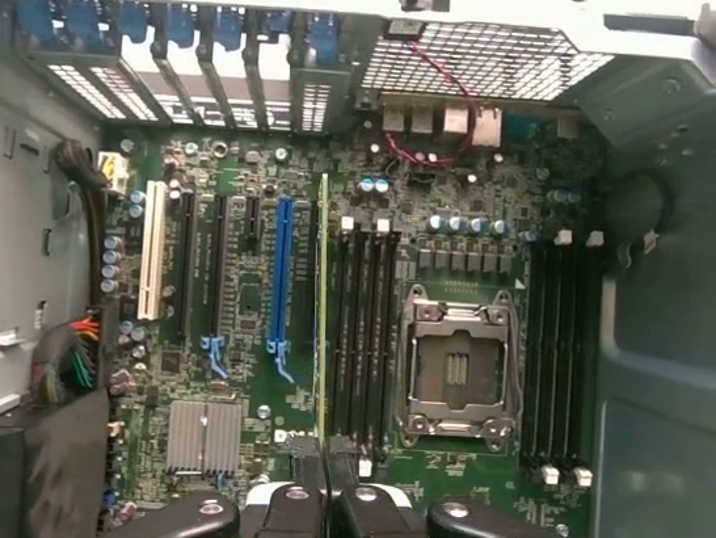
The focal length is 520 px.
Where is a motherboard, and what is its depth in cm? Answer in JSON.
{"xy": [353, 289], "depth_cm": 33.0}
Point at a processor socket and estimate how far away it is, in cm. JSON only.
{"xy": [455, 361], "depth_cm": 32.8}
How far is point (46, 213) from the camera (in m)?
0.272
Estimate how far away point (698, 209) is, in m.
0.258
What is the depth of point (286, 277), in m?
0.324
